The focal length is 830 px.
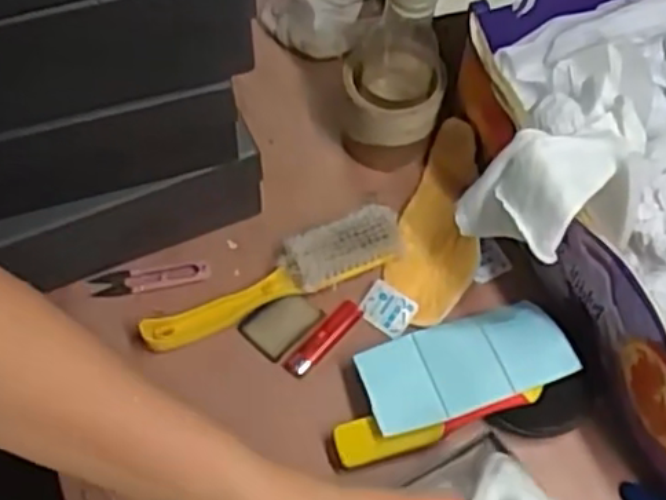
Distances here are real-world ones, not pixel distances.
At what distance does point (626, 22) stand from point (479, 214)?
20.4 centimetres

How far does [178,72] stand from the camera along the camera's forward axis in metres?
0.56

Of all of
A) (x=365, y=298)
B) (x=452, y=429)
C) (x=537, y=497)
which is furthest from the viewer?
(x=365, y=298)

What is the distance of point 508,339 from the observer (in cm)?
64.7

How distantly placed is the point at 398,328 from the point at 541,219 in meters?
0.16

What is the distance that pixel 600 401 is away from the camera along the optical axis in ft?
2.21

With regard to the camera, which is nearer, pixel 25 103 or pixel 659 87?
pixel 25 103

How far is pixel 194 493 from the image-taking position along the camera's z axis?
40.6 centimetres

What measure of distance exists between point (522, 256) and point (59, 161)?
386 millimetres

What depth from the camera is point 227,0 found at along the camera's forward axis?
20.49 inches

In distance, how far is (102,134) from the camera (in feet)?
1.91

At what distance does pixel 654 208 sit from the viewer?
604 millimetres

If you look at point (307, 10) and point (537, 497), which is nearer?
point (537, 497)

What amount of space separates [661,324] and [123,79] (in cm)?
38.6

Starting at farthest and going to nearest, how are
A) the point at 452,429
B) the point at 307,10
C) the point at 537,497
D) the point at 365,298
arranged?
the point at 307,10, the point at 365,298, the point at 452,429, the point at 537,497

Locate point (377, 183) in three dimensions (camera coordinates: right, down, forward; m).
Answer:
(0.040, -0.060, 0.772)

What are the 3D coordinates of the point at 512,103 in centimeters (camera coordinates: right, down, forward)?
(13.3, -10.8, 63.5)

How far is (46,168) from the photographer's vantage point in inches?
23.19

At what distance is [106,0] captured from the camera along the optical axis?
1.593 feet

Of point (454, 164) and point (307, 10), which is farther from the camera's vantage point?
point (307, 10)

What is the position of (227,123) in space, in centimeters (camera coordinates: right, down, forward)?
(-7.8, -9.3, 61.3)

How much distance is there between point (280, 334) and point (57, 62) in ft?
0.93

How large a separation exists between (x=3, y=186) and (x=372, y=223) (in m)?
0.29
